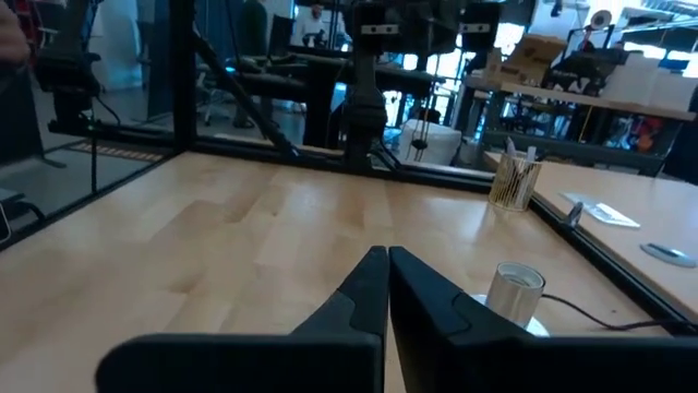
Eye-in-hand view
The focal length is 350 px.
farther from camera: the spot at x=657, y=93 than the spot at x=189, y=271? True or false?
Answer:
True.
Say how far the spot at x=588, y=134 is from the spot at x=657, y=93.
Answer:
Approx. 0.58m.
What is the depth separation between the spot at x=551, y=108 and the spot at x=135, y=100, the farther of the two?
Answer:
Approx. 0.77m.
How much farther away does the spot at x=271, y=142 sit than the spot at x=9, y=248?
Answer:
Approx. 0.44m.
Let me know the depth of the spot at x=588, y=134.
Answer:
Approx. 2.65m.
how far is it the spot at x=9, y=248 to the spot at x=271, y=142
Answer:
Approx. 0.50m.
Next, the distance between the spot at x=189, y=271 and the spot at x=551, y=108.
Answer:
Approx. 3.04m.
